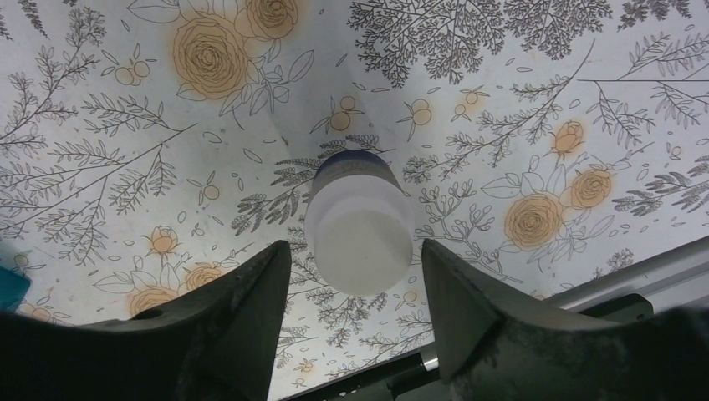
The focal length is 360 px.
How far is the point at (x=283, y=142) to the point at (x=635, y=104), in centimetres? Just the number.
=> 21
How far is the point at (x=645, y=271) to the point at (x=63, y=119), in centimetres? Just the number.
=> 39
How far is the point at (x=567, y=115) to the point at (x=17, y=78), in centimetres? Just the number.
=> 31
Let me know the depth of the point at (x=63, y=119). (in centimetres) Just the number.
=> 20
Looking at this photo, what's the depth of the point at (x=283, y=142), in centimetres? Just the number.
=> 21
